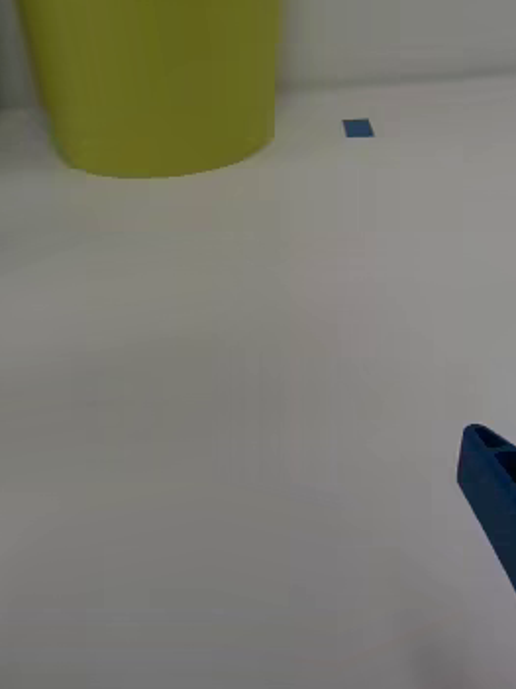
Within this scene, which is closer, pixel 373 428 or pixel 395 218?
pixel 373 428

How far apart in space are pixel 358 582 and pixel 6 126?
477 mm

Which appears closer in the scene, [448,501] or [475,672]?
[475,672]

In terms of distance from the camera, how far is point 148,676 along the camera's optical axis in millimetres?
207

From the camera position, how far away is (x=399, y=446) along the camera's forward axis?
0.275 metres

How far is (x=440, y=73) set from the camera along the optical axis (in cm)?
63.5

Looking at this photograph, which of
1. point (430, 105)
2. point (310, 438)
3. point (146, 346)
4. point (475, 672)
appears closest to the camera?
point (475, 672)

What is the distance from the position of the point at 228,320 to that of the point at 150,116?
178mm

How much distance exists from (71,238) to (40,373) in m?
0.122

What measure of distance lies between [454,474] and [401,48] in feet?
1.506

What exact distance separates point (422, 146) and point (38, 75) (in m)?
0.259

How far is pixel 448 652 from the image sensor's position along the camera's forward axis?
21.4cm

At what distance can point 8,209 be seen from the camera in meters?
0.447

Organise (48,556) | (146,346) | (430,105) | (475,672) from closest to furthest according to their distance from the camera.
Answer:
(475,672)
(48,556)
(146,346)
(430,105)

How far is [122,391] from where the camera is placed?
30.2 centimetres

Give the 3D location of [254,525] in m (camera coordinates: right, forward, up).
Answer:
(-0.002, 0.248, -0.055)

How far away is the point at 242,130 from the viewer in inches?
19.19

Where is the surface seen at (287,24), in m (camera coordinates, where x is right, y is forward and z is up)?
(0.025, 0.603, 0.260)

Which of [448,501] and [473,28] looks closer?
[448,501]

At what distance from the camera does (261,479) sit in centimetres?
26.3

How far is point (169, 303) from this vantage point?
1.164 feet

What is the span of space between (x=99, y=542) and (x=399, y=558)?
0.292 ft

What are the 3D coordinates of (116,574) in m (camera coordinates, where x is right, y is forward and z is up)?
(-0.042, 0.233, -0.066)
